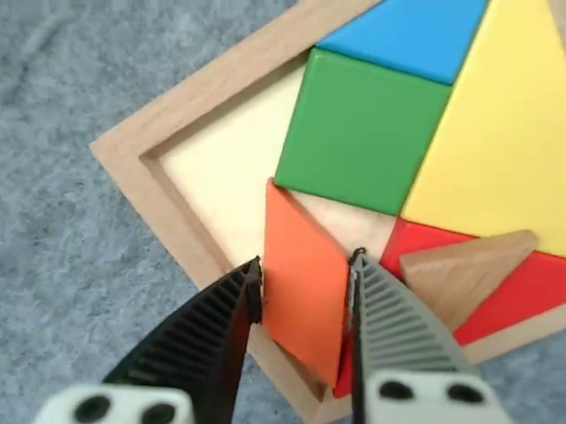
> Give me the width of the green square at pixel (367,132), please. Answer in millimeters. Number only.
35
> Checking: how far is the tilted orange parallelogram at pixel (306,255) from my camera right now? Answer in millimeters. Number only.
118
